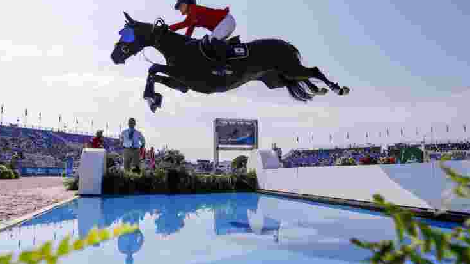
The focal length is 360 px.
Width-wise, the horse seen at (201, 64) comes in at 2 feet.
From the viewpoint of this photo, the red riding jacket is 15 feet away.
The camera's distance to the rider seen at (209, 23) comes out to 15 feet.
